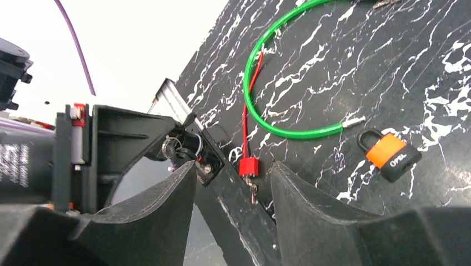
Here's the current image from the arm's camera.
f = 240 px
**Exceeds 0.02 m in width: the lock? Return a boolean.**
true

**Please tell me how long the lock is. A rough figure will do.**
approx. 0.07 m

